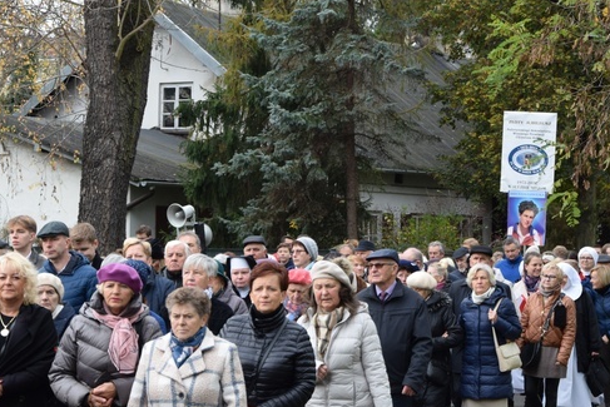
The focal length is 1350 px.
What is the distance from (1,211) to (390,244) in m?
14.3

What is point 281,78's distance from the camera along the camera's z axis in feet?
102

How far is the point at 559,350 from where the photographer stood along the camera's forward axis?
15.0 meters

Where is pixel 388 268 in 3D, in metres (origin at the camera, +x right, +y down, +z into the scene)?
(0.67, 0.52, 10.84)

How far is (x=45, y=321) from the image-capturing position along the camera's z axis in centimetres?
847

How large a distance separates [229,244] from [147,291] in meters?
22.2

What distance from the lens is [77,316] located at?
795 centimetres

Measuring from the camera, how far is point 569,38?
1646 centimetres

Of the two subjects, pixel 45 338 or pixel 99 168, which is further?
pixel 99 168

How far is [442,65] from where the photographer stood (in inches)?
2247

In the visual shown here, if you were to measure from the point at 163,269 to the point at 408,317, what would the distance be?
474 centimetres

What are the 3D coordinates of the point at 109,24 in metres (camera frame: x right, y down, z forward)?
(-2.53, -2.32, 17.45)

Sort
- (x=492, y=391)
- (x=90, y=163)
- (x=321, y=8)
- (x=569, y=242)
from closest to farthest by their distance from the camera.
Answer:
1. (x=492, y=391)
2. (x=90, y=163)
3. (x=321, y=8)
4. (x=569, y=242)

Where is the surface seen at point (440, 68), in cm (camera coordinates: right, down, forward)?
(568, -568, 5654)

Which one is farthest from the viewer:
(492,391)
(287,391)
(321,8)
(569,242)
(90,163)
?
(569,242)

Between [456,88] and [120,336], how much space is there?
32.0 meters

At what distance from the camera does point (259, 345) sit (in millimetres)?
8100

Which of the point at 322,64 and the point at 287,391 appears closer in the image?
the point at 287,391

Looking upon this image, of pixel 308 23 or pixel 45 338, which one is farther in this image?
pixel 308 23

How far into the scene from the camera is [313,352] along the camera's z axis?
8.15 m

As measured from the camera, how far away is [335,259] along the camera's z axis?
9.85m

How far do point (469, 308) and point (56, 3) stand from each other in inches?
333

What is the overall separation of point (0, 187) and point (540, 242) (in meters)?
23.7
